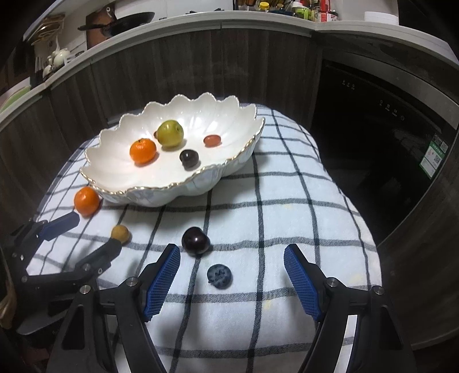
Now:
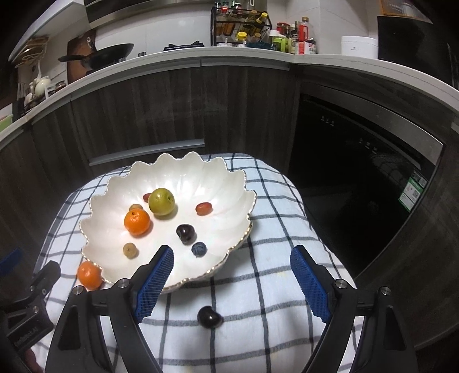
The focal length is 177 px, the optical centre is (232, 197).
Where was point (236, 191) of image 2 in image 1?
[247, 125]
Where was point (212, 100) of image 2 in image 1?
[232, 60]
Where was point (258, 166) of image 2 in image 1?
[274, 115]
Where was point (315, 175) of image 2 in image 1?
[335, 140]
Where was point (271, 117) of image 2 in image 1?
[293, 81]
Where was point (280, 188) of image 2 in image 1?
[295, 133]
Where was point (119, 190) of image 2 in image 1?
[130, 126]
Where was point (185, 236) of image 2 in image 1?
[187, 160]
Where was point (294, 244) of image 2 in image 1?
[305, 179]
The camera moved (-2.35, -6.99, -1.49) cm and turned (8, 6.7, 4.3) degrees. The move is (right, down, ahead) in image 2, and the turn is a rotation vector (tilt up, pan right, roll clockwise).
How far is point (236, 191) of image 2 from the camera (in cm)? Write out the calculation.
Match in image 1: (247, 125)
Lens distortion: too large to triangulate
Estimated depth ≈ 29.3 cm
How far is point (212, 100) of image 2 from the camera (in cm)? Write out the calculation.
Match in image 1: (232, 60)
Lens distortion: too large to triangulate
Estimated depth ≈ 61.2 cm
